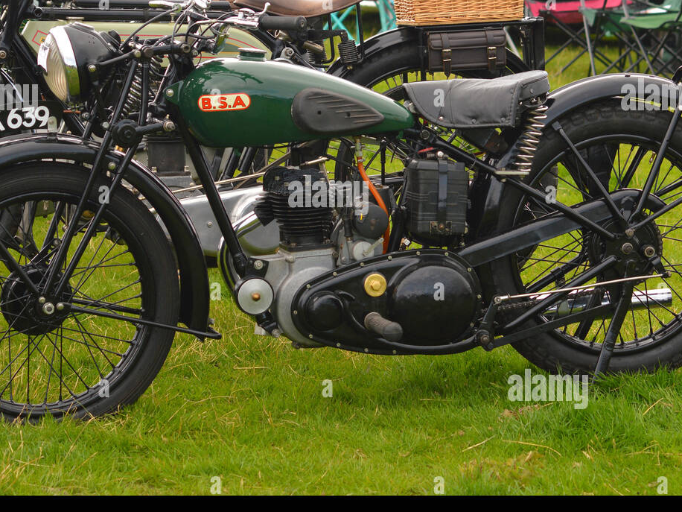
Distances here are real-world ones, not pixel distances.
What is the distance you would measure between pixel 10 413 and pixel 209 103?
1193 mm

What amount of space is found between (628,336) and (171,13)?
231cm

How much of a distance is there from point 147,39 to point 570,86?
1.46 metres

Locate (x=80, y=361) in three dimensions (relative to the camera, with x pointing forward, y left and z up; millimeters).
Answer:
(4195, 1002, -403)

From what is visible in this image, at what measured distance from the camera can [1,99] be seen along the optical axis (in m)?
4.30

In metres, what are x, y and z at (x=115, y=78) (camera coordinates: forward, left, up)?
(3.58, 0.74, 0.58)

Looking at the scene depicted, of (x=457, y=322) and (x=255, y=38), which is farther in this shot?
(x=255, y=38)

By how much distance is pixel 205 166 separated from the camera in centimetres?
361

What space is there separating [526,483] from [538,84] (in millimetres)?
1292

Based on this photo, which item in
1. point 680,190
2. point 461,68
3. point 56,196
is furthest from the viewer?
point 461,68

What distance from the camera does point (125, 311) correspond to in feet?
11.8

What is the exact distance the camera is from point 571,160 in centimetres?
382

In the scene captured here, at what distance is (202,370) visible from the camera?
4236mm

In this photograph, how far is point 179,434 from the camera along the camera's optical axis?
365 centimetres

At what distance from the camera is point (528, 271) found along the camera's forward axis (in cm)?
433

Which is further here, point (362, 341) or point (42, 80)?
point (42, 80)

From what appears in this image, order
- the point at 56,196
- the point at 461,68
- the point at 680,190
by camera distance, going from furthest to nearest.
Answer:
the point at 461,68
the point at 680,190
the point at 56,196

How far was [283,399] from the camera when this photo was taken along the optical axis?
13.1ft

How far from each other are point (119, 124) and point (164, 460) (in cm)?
107

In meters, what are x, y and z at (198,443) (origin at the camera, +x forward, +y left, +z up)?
(3.60, 0.47, -0.61)

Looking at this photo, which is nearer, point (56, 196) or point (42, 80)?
point (56, 196)

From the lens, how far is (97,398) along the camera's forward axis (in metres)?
3.62

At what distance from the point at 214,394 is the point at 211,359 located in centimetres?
34
